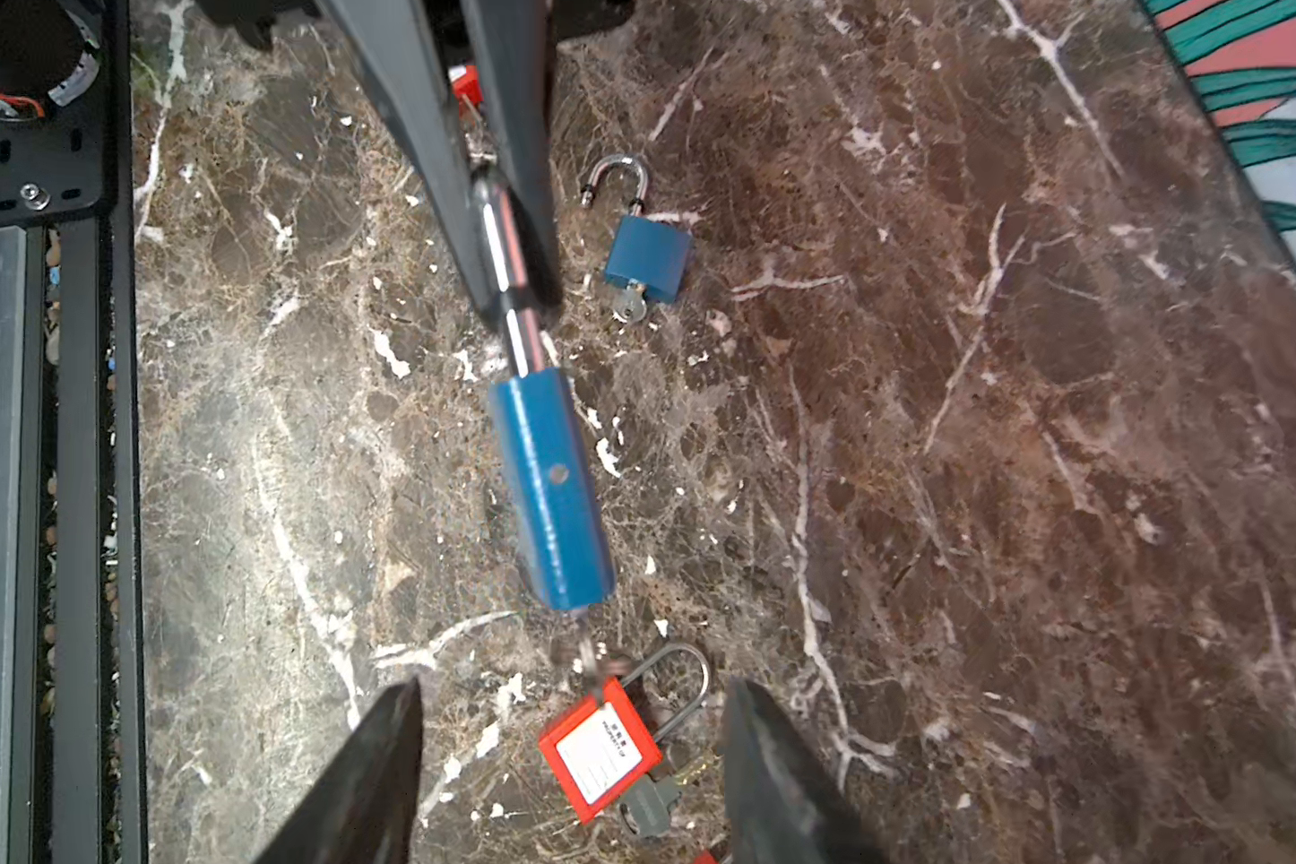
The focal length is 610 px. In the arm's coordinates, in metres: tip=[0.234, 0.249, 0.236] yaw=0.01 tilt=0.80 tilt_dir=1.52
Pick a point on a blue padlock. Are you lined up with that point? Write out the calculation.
Blue padlock: at (548, 494)
Spot straight below the gripper: (533, 630)
Offset right in the image ≈ -0.003 m
Offset up in the image ≈ 0.031 m
Image right, in the arm's axes = (cos(yaw), sin(yaw)) = (cos(0.01), sin(0.01)) = (1.000, 0.010)
Image up, in the arm's axes = (-sin(yaw), cos(yaw)) = (-0.010, 1.000)
Move = offset right × image right + offset up × image up = -0.003 × (1.000, 0.010) + 0.031 × (-0.010, 1.000) = (-0.003, 0.031) m
Goal = tip + move = (0.234, 0.249) + (-0.003, 0.031) = (0.231, 0.280) m
Distance to move = √((-0.003)² + 0.031²) = 0.031 m
Lined up (within 0.02 m)? 0.031 ≥ 0.02, so no
